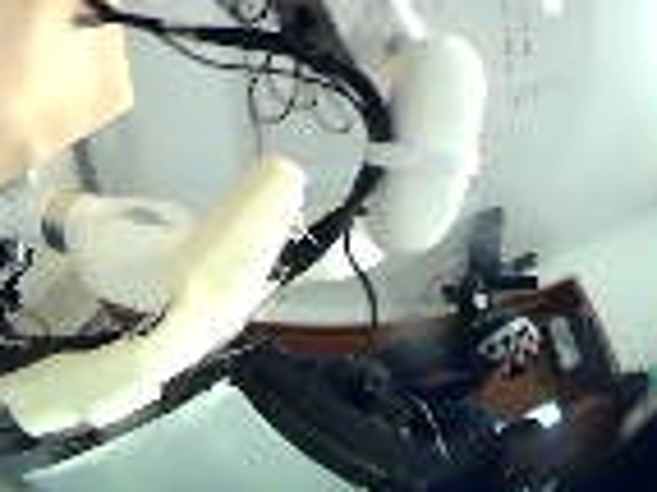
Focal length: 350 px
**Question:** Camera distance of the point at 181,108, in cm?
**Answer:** around 119.1 centimetres

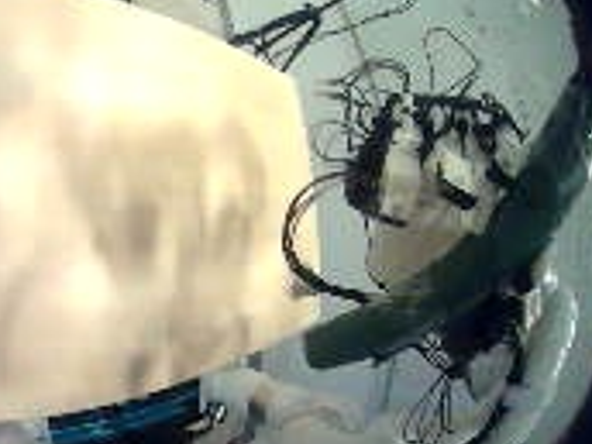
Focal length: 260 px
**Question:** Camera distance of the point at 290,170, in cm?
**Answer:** around 75.6 centimetres

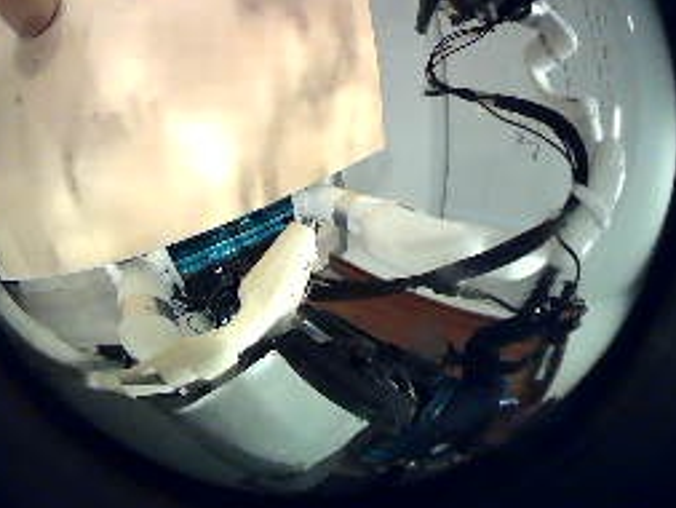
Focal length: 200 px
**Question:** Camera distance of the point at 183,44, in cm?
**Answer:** around 13.0 centimetres

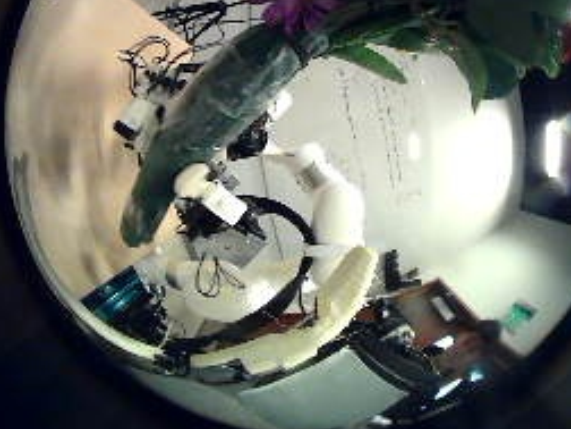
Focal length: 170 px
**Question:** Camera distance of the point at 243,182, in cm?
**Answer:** around 122.9 centimetres

